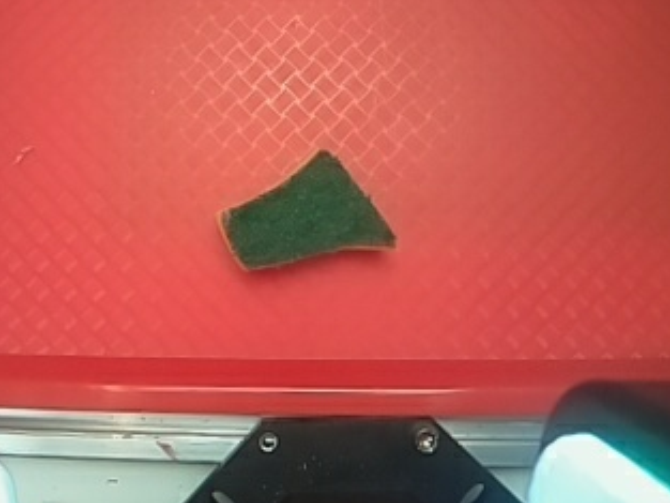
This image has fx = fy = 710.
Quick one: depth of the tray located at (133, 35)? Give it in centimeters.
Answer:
Looks like 29.1cm.
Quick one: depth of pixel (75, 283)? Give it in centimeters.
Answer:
Around 28.7cm.
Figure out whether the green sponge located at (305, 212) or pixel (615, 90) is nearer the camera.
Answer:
The green sponge located at (305, 212), by the look of it.
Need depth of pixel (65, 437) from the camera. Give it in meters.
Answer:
Somewhere near 0.284m.
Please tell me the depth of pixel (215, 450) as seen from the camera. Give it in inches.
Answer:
Close to 11.3in.
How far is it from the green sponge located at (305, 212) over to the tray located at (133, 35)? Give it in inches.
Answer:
They're about 4.4in apart.
